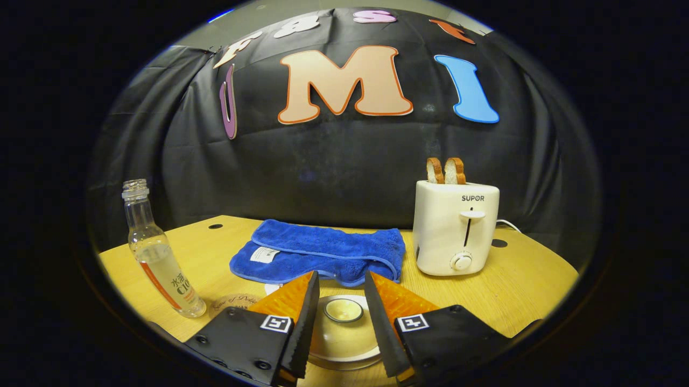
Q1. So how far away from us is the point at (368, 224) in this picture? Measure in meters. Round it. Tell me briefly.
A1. The point at (368, 224) sits 0.49m from the camera.

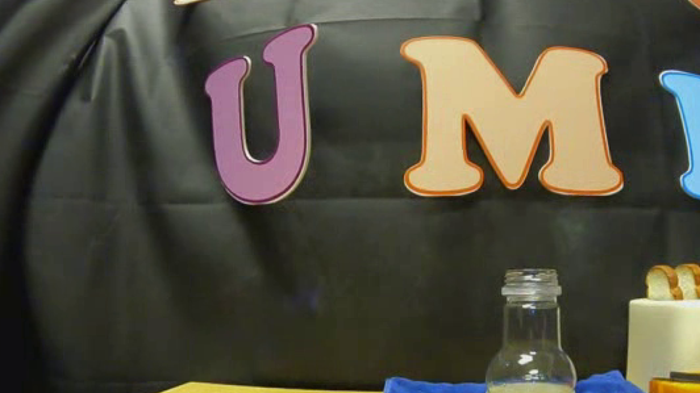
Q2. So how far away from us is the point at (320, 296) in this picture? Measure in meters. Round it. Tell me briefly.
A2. The point at (320, 296) sits 0.67m from the camera.

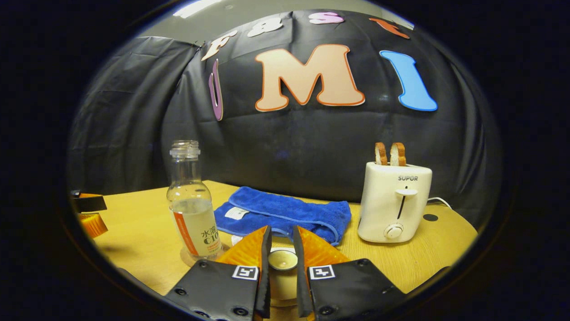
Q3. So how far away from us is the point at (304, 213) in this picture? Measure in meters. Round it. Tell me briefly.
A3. The point at (304, 213) sits 0.29m from the camera.

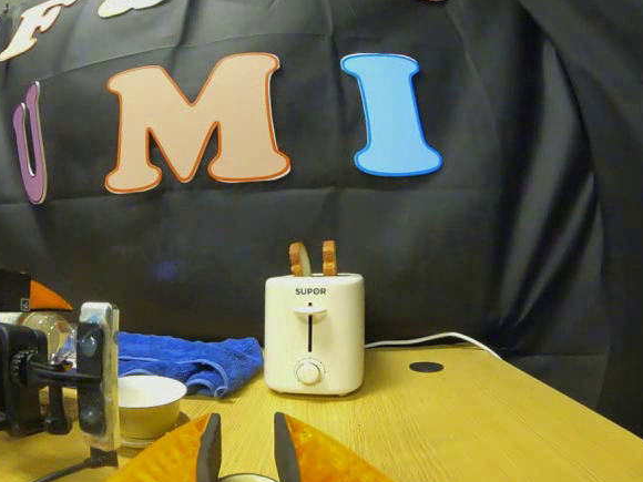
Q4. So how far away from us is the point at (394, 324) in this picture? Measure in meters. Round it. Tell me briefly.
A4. The point at (394, 324) sits 0.63m from the camera.

